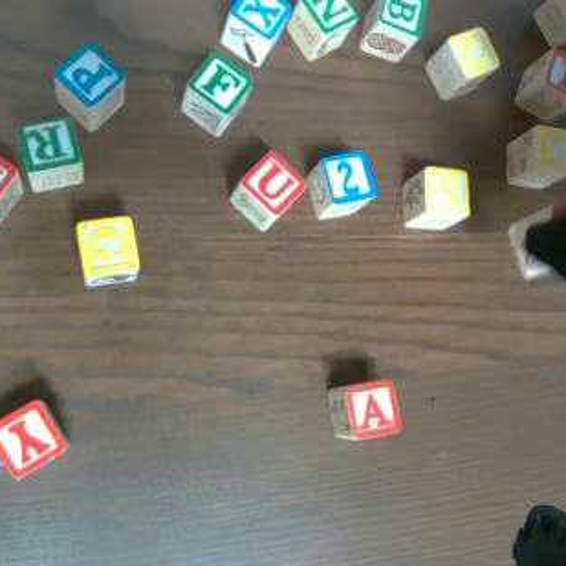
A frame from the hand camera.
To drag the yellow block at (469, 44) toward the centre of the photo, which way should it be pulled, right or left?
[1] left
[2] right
1
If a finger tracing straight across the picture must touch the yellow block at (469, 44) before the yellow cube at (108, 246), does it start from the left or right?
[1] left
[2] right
2
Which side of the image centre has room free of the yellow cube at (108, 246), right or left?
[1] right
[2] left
1
